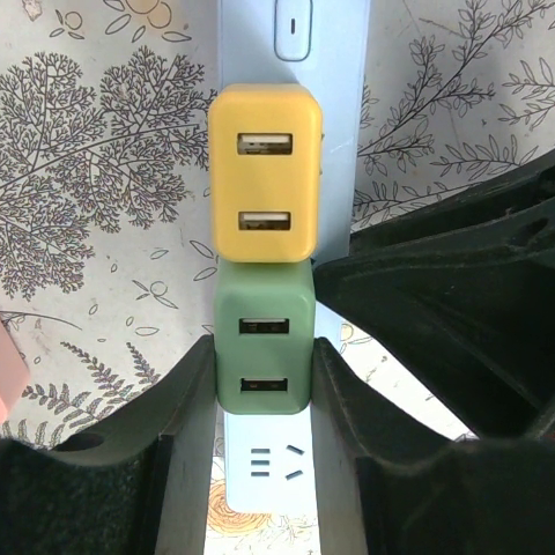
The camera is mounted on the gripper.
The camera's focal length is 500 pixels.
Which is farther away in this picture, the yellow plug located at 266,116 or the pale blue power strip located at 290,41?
pale blue power strip
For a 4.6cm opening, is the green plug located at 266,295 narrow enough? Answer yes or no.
yes
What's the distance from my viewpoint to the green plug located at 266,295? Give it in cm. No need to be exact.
12
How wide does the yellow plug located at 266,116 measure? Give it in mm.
25
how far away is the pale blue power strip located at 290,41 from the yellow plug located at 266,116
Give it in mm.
46
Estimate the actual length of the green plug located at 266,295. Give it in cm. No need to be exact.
4
